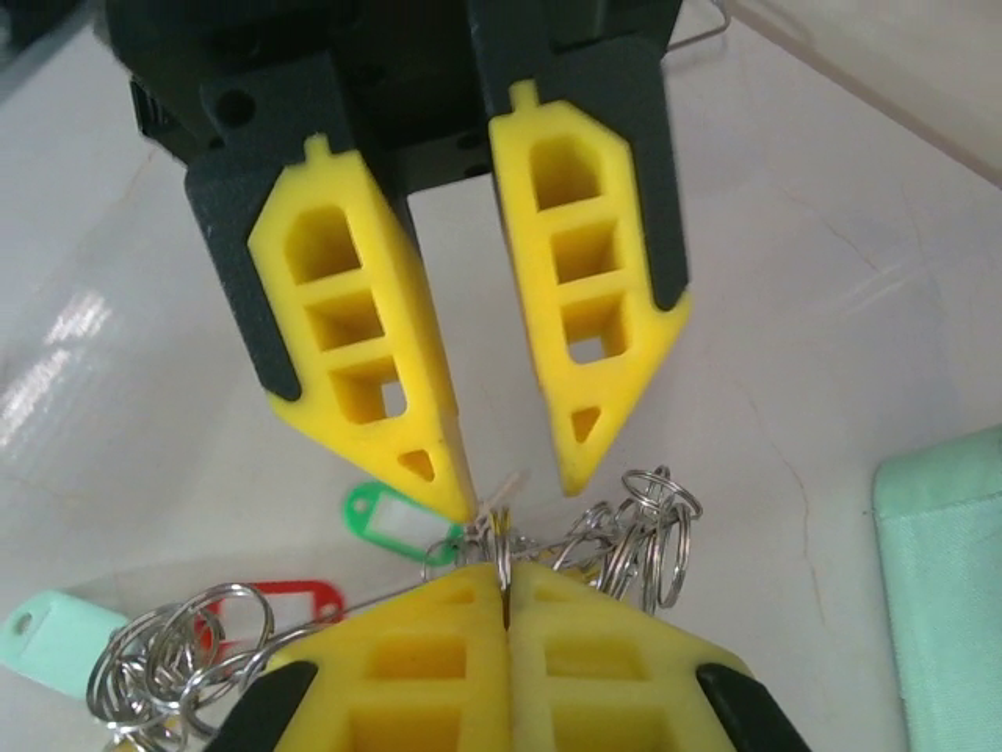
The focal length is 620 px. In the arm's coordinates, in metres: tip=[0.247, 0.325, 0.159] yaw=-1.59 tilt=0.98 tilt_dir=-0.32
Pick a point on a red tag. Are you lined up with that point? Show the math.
Red tag: at (299, 602)
Where the gripper would land, going straight down: (336, 635)
Error right in the picture ≈ -0.014 m
Error up in the picture ≈ 0.010 m
Picture right, in the arm's axes = (cos(yaw), sin(yaw)) = (cos(-1.59), sin(-1.59)) = (-0.019, -1.000)
Picture up, in the arm's axes = (-sin(yaw), cos(yaw)) = (1.000, -0.019)
Move = error right × picture right + error up × picture up = -0.014 × (-0.019, -1.000) + 0.010 × (1.000, -0.019) = (0.010, 0.014) m
Goal = tip + move = (0.247, 0.325) + (0.010, 0.014) = (0.257, 0.339) m
Length of the move = √(0.010² + 0.014²) = 0.017 m
Lined up (within 0.02 m)? 0.017 < 0.02, so yes
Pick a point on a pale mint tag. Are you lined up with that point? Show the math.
Pale mint tag: at (46, 629)
Where the gripper would land, going straight down: (336, 635)
Error right in the picture ≈ -0.087 m
Error up in the picture ≈ -0.002 m
Picture right, in the arm's axes = (cos(yaw), sin(yaw)) = (cos(-1.59), sin(-1.59)) = (-0.019, -1.000)
Picture up, in the arm's axes = (-sin(yaw), cos(yaw)) = (1.000, -0.019)
Move = error right × picture right + error up × picture up = -0.087 × (-0.019, -1.000) + (-0.002) × (1.000, -0.019) = (0.000, 0.087) m
Goal = tip + move = (0.247, 0.325) + (0.000, 0.087) = (0.247, 0.412) m
Length of the move = √(0.000² + 0.087²) = 0.087 m
Lined up (within 0.02 m)? 0.087 ≥ 0.02, so no
